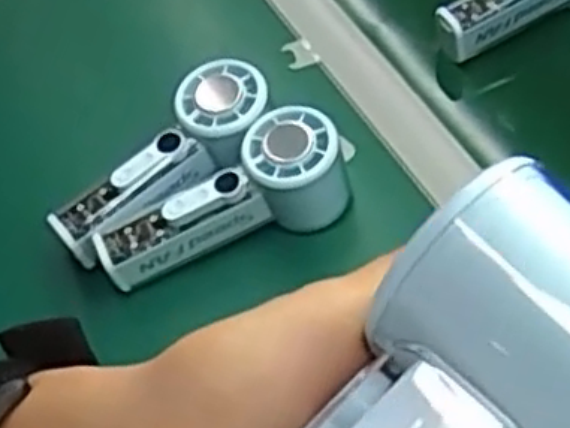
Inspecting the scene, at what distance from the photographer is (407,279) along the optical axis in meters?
0.211

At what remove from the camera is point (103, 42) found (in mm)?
844

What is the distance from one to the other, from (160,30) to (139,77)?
0.048m

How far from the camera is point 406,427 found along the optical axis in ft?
0.662

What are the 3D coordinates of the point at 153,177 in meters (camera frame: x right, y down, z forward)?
(-0.079, -0.022, 0.601)

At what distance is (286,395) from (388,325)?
0.028m

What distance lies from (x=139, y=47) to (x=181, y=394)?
65.5 centimetres

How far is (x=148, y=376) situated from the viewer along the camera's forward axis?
0.216 m

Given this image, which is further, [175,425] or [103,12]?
[103,12]

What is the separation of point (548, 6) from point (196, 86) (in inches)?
10.05

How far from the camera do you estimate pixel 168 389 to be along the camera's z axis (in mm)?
212

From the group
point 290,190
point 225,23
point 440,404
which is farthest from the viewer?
point 225,23

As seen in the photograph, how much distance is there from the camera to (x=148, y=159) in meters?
0.601

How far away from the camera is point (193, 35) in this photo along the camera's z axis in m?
0.804

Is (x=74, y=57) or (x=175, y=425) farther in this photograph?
(x=74, y=57)

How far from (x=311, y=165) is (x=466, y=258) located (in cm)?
36.2

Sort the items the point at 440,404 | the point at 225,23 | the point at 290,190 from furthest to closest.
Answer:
the point at 225,23 > the point at 290,190 > the point at 440,404

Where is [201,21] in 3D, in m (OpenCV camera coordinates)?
(-0.067, -0.156, 0.794)

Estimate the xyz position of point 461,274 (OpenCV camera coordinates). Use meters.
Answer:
(0.039, 0.013, 0.208)

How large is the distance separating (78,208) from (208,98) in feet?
0.356

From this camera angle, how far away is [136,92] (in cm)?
85.1

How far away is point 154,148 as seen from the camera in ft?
1.964
